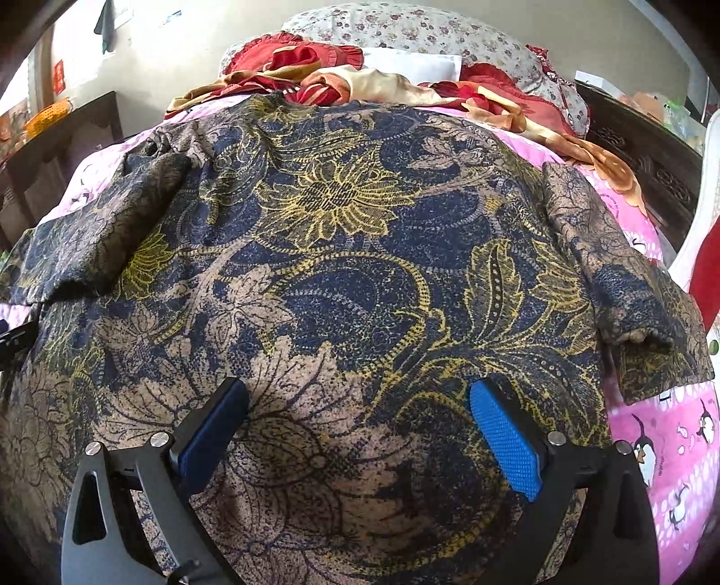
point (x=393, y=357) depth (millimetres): 111
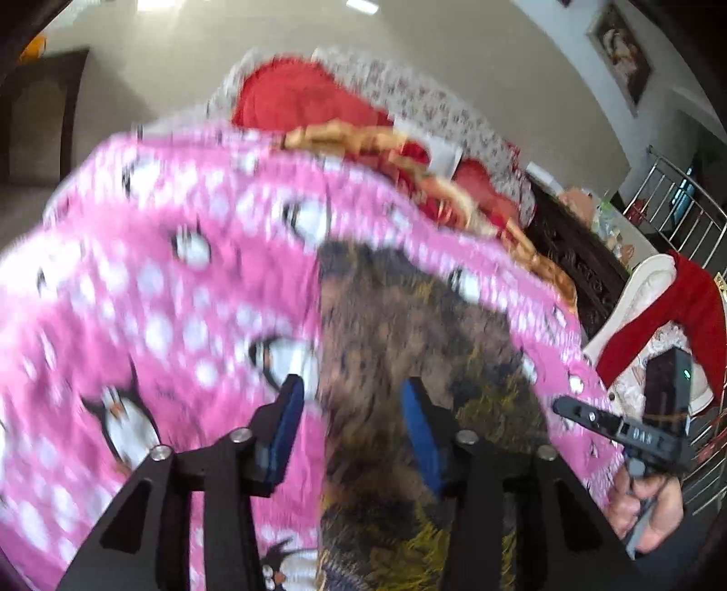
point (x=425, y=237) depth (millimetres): 311
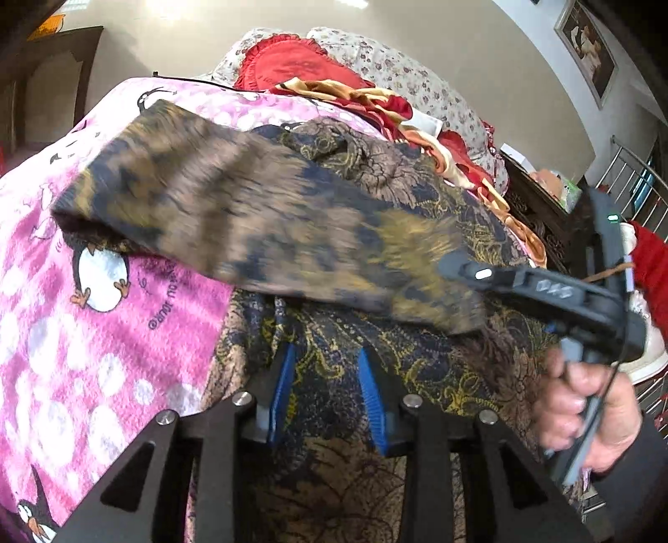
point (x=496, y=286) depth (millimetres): 133
